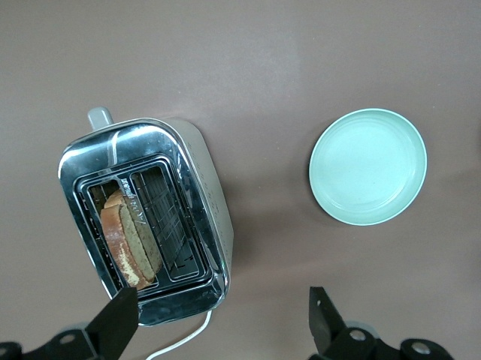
[request] Is the chrome two-slot toaster closer to the image's right edge than to its left edge?
[reply] No.
[request] Coming at the chrome two-slot toaster from the side opposite the gripper: is that from the right or left in the image?
[reply] Left.
